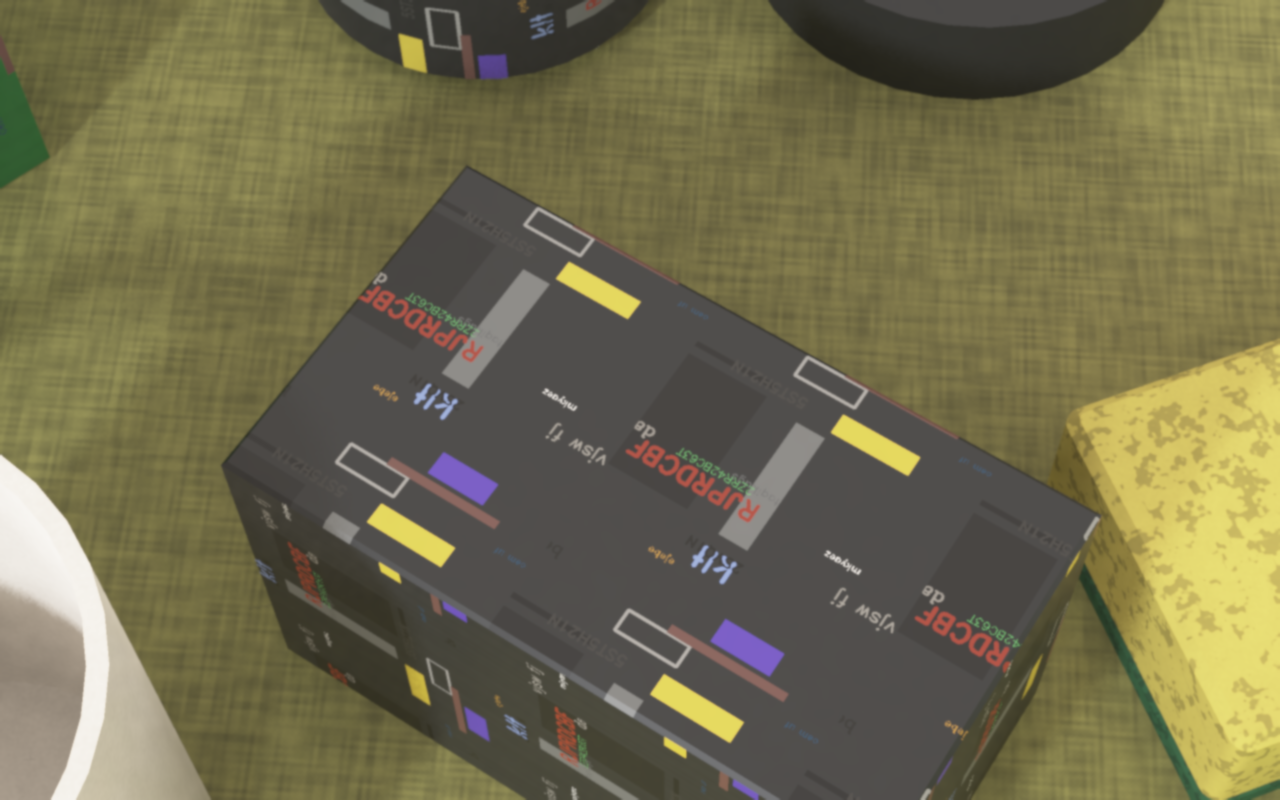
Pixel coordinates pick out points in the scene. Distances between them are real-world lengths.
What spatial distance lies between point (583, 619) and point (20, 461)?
0.146 m

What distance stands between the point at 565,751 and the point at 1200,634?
10.6 centimetres

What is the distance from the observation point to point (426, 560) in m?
0.354

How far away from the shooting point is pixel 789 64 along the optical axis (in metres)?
0.488

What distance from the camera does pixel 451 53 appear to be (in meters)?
0.473

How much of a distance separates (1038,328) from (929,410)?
0.092 feet

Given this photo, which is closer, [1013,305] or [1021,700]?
[1021,700]

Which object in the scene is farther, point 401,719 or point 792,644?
point 401,719

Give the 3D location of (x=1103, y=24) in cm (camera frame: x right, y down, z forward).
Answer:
(9.2, -7.4, 47.2)

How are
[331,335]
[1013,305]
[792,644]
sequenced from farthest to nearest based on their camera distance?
1. [1013,305]
2. [331,335]
3. [792,644]

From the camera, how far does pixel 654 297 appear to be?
37.5 cm

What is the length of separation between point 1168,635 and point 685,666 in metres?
0.095

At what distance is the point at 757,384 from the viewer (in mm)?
368

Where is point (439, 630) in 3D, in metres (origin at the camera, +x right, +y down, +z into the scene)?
(-0.031, 0.035, 0.364)

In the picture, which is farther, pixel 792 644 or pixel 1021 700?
pixel 1021 700

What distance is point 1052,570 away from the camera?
1.156 ft

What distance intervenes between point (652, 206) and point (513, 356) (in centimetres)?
10.8

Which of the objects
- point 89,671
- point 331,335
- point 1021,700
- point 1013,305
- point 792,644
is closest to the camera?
point 89,671

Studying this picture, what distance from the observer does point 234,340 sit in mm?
458

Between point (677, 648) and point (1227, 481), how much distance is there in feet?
0.368

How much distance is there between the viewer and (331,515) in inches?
14.09

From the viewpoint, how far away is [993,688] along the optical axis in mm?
344

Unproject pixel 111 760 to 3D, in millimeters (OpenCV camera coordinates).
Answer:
(-71, 48, 321)
